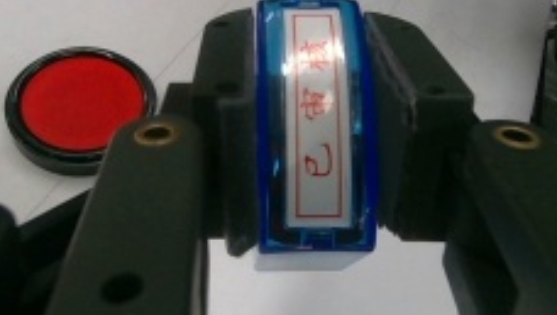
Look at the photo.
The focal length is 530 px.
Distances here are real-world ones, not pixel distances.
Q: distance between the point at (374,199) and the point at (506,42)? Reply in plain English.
Between the point at (374,199) and the point at (506,42), the distance is 31.7 centimetres.

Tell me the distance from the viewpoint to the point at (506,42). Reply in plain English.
Along the camera's viewing axis, the point at (506,42) is 36.9 centimetres out.

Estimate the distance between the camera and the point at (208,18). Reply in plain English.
From where the picture was taken, the point at (208,18) is about 31.4 centimetres away.

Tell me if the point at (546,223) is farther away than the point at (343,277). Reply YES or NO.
NO

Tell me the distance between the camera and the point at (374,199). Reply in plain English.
As far as I can tell, the point at (374,199) is 10.0 centimetres from the camera.

